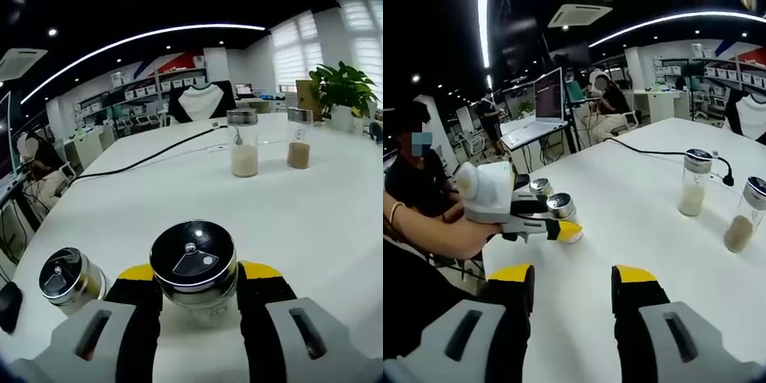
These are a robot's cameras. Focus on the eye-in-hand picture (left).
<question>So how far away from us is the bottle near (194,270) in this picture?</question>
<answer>approximately 0.07 metres</answer>
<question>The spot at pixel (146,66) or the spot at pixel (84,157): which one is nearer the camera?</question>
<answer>the spot at pixel (84,157)</answer>
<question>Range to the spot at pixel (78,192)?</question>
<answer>approximately 0.39 metres</answer>
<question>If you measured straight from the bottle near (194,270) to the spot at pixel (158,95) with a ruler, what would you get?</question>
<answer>approximately 5.05 metres</answer>
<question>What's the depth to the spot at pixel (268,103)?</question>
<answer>approximately 2.51 metres</answer>
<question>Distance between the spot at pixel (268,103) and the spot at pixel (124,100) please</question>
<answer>approximately 2.93 metres</answer>
